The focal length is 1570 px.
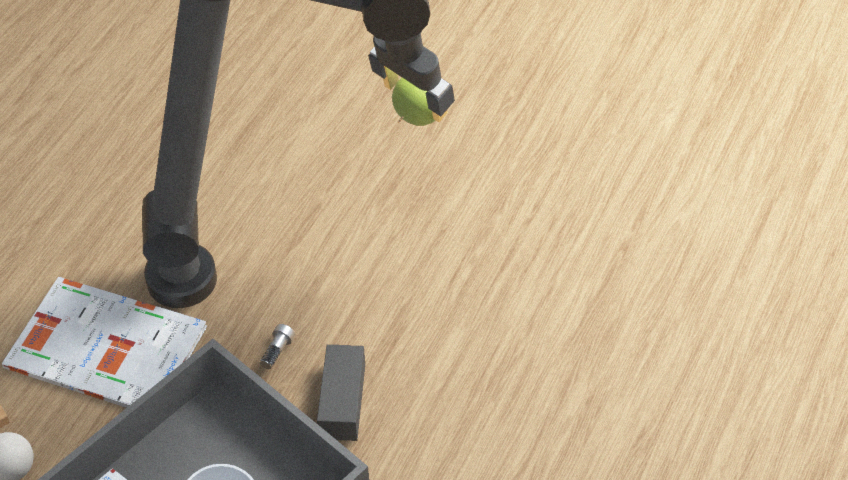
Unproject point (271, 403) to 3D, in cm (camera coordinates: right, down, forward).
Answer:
(-20.6, 22.1, 211.8)

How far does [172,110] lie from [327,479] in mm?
531

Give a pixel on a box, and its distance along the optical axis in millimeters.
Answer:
(342, 391), 2135 millimeters

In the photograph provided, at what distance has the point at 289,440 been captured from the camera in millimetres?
2140

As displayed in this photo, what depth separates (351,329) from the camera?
2.26 metres

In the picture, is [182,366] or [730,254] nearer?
[182,366]

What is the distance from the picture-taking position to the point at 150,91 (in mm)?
2568

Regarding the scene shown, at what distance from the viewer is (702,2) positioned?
2.68m

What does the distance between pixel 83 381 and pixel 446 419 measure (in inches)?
20.14

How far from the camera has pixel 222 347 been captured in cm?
215.1

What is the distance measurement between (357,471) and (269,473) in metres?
0.15

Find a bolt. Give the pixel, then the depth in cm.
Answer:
(277, 345), 221.4 cm

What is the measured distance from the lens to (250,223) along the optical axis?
7.832ft

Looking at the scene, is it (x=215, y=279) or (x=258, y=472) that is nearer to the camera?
(x=258, y=472)

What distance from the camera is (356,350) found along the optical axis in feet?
7.14

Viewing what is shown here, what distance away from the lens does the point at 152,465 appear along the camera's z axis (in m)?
2.12

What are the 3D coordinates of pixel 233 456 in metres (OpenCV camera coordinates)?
(-0.258, 0.293, 2.125)

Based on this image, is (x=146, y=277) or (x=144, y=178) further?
(x=144, y=178)

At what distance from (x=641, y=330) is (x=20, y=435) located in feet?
2.87
